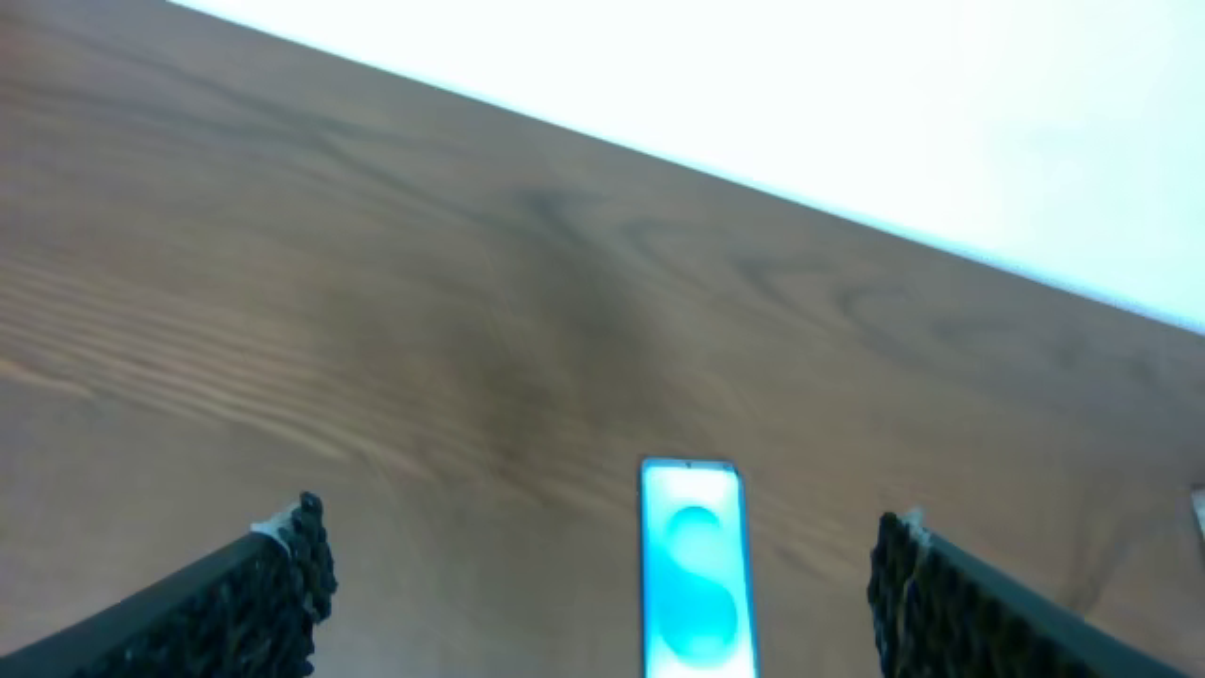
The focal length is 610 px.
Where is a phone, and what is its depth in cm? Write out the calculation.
Position in the image: (701, 624)
Endpoints: (643, 568), (749, 567)
Apparent size = sqrt((749 - 643)^2 + (568 - 567)^2) = 106 px
True size: about 7.4 cm
Depth = focal length * true size / apparent size = 610 * 7.4 / 106 = 42.6 cm
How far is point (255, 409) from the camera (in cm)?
39.7
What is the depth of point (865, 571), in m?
0.44
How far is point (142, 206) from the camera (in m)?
0.44
